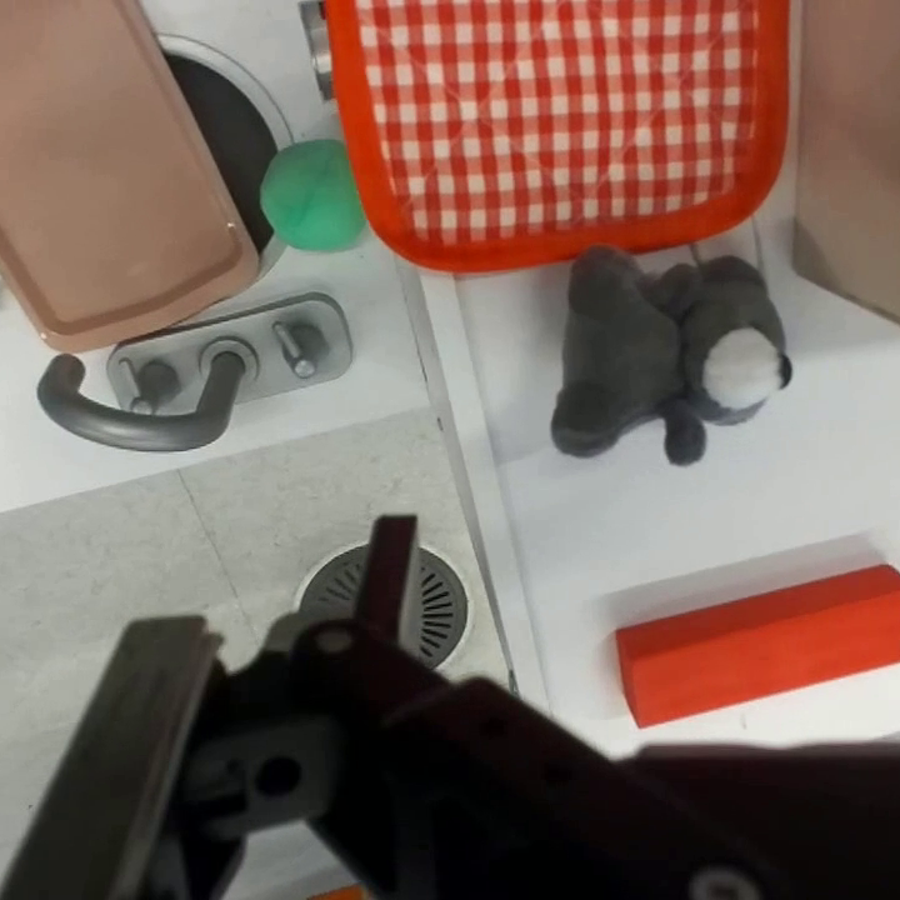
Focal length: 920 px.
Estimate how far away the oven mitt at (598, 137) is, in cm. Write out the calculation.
Physical size ≈ 10.7 cm
Opposite edges: (345, 137), (786, 137)
Size in pixels = 786 − 345 = 441 px
Distance from the camera = focal length × physical size / size in pixels = 920 × 10.7 / 441 = 22.3 cm
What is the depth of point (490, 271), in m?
0.229
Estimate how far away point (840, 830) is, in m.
0.082
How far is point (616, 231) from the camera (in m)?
0.231
